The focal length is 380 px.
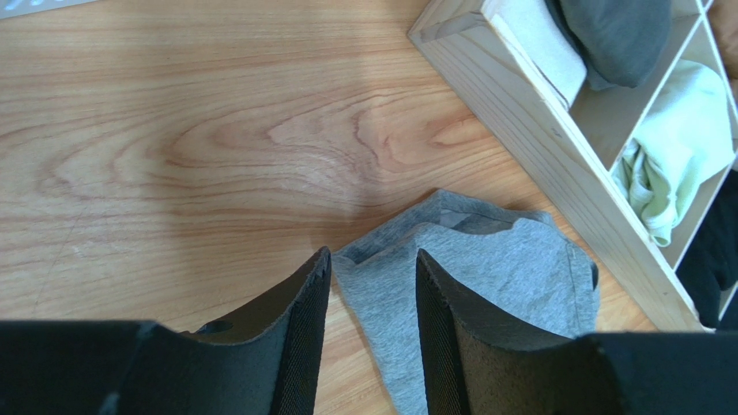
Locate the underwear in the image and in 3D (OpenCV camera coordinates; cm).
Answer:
(511, 268), at (8.2, 3.4, 22.4)

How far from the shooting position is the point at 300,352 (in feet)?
0.28

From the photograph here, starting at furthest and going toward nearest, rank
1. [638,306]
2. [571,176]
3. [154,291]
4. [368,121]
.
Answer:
1. [638,306]
2. [571,176]
3. [368,121]
4. [154,291]

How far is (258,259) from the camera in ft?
0.53

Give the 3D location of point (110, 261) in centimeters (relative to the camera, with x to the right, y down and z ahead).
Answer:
(-9.6, 1.9, 13.5)

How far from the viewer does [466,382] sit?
65 mm

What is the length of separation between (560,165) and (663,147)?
0.07 metres

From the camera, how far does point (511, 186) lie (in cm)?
22.6

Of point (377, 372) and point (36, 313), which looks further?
point (377, 372)

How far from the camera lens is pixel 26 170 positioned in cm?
11.9

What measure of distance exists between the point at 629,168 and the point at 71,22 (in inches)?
10.90

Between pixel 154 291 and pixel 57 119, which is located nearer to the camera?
pixel 57 119

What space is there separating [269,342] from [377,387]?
16.3 cm

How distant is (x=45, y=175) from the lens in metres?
0.12

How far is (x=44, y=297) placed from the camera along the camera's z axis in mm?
128

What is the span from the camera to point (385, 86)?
0.17 meters

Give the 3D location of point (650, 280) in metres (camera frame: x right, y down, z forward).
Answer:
(0.195, 0.049, 0.262)

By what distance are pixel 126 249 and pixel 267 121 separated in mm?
71
